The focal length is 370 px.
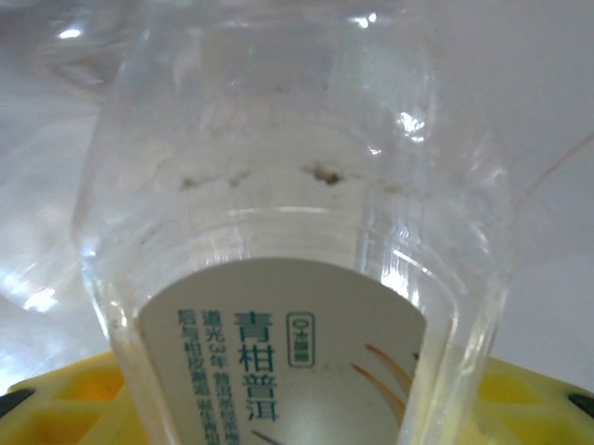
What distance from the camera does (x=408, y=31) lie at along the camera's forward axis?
11.2 centimetres

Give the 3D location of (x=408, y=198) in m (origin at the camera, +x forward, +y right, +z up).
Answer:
(0.134, 0.042, 0.009)

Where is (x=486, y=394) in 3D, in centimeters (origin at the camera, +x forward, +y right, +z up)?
(7.2, 3.8, -3.4)

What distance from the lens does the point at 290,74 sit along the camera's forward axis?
0.119 metres

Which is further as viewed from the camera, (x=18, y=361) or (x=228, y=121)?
(x=18, y=361)

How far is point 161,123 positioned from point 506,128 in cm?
11.9

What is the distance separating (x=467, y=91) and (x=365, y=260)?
70 mm

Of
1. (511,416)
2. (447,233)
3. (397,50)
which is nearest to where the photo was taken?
(511,416)

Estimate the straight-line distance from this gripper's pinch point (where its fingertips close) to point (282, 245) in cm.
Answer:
5.5

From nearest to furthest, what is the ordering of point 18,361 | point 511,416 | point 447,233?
1. point 511,416
2. point 447,233
3. point 18,361

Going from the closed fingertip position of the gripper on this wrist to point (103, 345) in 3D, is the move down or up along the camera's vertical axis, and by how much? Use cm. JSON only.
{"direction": "down", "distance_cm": 2.7}

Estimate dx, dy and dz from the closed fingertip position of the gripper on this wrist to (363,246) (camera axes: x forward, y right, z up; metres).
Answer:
(0.050, 0.026, 0.024)

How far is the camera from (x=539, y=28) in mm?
109

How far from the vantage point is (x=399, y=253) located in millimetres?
142

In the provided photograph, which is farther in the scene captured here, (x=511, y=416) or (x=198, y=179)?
(x=198, y=179)

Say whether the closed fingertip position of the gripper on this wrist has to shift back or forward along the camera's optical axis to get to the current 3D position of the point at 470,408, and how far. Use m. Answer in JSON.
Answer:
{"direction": "back", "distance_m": 0.033}

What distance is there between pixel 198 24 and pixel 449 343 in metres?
0.154

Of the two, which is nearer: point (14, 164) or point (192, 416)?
point (192, 416)

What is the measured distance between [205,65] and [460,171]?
0.094 metres

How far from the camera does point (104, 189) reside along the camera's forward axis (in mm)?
141

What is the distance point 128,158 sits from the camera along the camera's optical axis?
0.444ft

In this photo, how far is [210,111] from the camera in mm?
127

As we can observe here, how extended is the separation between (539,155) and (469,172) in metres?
0.024

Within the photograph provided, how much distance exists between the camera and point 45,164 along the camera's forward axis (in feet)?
0.460

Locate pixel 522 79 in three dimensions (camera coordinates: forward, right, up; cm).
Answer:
(11.5, 7.3, 4.6)

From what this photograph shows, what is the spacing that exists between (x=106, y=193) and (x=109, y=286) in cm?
4.3

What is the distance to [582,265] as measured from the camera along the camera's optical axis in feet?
0.458
